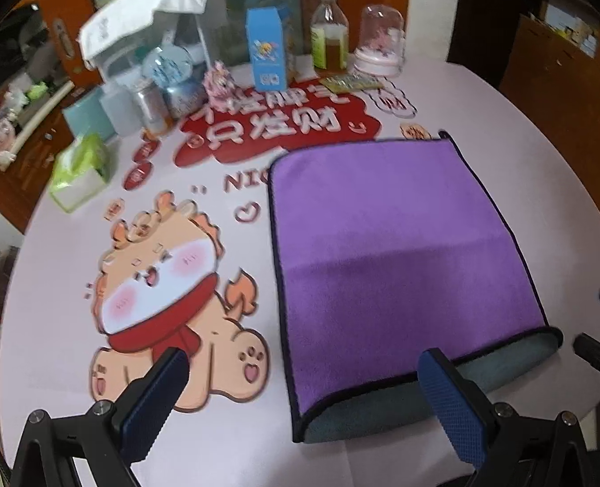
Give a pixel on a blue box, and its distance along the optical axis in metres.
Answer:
(267,49), 0.399 metres

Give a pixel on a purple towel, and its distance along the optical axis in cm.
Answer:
(395, 255), 26.3 cm

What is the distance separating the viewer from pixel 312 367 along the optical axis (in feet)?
0.689

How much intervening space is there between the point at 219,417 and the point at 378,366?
0.145m

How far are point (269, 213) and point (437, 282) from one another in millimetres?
192

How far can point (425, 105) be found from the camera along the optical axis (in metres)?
0.441

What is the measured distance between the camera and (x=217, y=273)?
269 millimetres

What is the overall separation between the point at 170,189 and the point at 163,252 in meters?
0.103

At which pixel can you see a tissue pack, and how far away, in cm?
(79, 172), 32.3 cm

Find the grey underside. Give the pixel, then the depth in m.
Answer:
[395, 405], 0.179 m

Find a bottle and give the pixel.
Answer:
(329, 36)

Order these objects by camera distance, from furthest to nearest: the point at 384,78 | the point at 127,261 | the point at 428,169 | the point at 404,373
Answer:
the point at 384,78, the point at 428,169, the point at 127,261, the point at 404,373

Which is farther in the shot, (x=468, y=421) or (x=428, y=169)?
(x=428, y=169)

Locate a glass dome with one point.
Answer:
[380, 33]

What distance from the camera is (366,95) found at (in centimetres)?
45.7

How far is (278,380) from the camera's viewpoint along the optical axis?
0.687 feet

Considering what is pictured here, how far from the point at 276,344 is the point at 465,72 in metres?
0.878

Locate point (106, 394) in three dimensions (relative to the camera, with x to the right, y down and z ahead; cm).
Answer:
(-20.3, 15.0, 19.9)

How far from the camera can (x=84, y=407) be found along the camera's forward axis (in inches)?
7.42

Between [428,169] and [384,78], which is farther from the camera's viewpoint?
[384,78]

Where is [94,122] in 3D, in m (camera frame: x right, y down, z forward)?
(-0.415, -0.263, 0.404)

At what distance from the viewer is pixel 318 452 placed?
173 mm

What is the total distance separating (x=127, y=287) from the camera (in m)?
0.266
